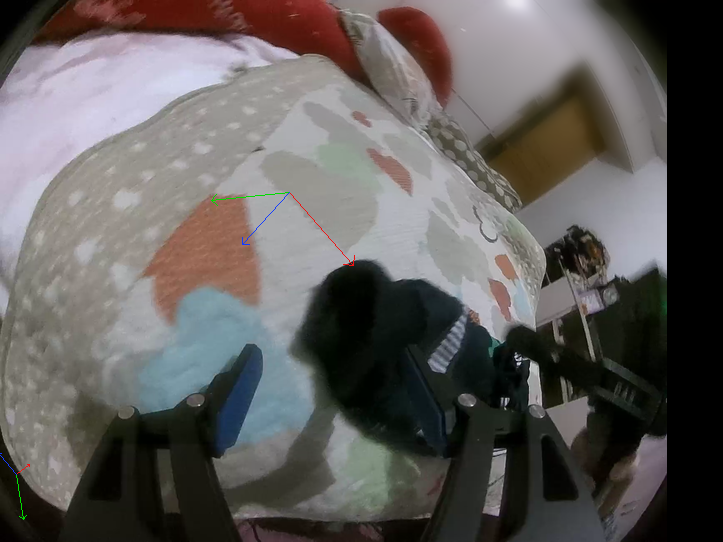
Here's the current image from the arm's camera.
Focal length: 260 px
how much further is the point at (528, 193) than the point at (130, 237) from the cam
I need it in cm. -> about 224.5 centimetres
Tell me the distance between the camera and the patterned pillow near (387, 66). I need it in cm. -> about 50.0 centimetres
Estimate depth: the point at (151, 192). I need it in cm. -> about 12.2 centimetres
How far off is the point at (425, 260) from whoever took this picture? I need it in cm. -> about 28.6 centimetres
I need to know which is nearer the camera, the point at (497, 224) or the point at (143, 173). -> the point at (143, 173)
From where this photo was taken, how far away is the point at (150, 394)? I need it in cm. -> about 8.8 centimetres
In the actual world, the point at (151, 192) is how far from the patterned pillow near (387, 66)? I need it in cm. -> about 66.6 centimetres
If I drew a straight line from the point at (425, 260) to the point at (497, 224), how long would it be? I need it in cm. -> about 47.4 centimetres
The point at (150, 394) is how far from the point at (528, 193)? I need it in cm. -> about 348.3 centimetres
